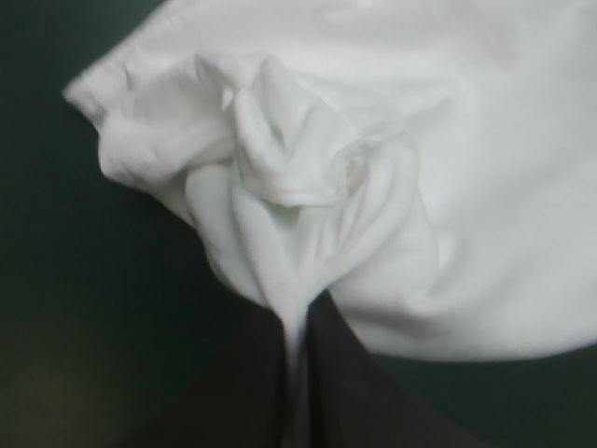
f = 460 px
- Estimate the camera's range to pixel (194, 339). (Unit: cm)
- 26.2 cm
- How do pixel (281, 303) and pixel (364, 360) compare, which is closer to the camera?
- pixel (364, 360)
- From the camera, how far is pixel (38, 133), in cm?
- 26.2 cm
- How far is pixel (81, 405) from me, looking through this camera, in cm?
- 25.7 cm
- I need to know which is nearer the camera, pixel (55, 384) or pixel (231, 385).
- pixel (231, 385)
